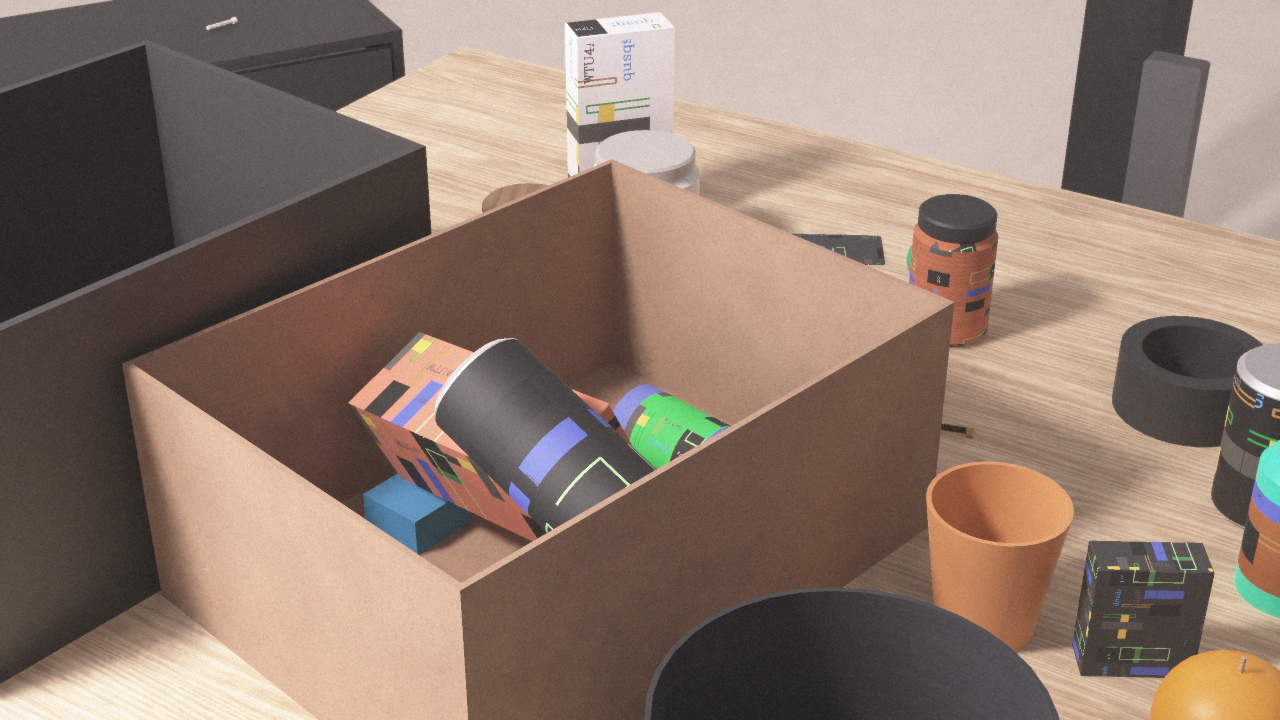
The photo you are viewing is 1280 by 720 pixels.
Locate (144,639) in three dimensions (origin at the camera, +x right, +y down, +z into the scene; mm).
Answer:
(-301, 170, 1083)

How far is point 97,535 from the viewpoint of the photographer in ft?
3.505

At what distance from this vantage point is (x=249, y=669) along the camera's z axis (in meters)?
1.060

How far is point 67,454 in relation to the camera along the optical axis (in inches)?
40.55

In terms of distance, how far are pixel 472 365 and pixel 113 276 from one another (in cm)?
22.2

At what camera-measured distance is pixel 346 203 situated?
44.74 inches

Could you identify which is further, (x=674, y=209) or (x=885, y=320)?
(x=674, y=209)

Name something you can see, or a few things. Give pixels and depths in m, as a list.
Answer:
- can [534,434]: 0.950 m
- box [1141,607]: 1.028 m

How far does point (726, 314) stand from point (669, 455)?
123mm

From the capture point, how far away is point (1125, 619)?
1033mm

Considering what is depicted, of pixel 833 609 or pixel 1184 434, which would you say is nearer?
pixel 833 609

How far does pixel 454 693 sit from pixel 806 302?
0.410 meters

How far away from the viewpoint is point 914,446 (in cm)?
112.9

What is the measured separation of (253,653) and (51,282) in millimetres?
426

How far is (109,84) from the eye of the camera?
1.320m

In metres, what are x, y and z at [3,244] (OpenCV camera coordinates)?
(-0.463, -0.084, 1.295)

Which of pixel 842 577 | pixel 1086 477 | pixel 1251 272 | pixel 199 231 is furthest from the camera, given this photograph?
pixel 1251 272

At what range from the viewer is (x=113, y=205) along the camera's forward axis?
4.460 ft
